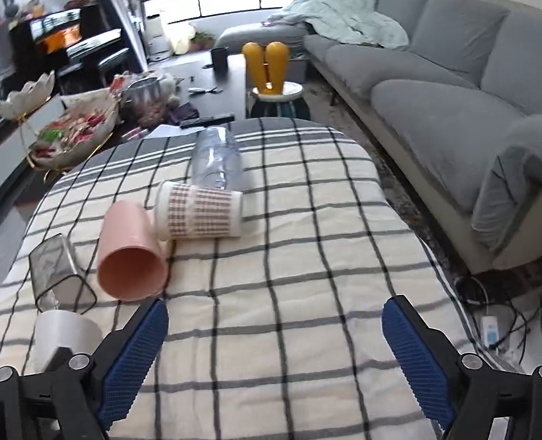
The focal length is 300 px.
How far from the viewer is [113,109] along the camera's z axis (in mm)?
677

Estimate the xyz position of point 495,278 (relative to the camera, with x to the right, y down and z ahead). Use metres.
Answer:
(0.735, 0.193, 0.767)

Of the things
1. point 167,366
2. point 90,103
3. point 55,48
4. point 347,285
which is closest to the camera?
point 167,366

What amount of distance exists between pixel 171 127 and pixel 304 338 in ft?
2.401

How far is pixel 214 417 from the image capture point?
20.0 centimetres

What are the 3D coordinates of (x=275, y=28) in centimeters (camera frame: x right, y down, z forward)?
(3.2, -161.2, 215.9)

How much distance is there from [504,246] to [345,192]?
42.8 cm

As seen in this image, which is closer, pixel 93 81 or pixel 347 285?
pixel 347 285

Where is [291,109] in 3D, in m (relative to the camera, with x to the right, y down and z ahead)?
(0.106, -0.562, 1.459)

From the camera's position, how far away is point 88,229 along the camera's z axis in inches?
14.87

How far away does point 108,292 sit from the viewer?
26.4 centimetres

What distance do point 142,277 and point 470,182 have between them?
68.8 centimetres

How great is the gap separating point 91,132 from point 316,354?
2.489ft

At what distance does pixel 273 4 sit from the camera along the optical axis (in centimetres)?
375.5

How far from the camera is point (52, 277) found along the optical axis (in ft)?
0.812

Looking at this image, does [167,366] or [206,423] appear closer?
[206,423]

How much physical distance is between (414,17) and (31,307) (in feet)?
7.570

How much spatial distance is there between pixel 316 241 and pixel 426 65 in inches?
56.05

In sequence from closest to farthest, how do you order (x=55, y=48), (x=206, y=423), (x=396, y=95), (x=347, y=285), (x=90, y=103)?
(x=206, y=423), (x=347, y=285), (x=90, y=103), (x=396, y=95), (x=55, y=48)

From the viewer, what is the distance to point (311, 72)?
227.6cm

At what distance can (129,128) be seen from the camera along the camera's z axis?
2.709 ft

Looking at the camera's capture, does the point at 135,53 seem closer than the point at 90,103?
No

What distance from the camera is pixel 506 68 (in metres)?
0.865
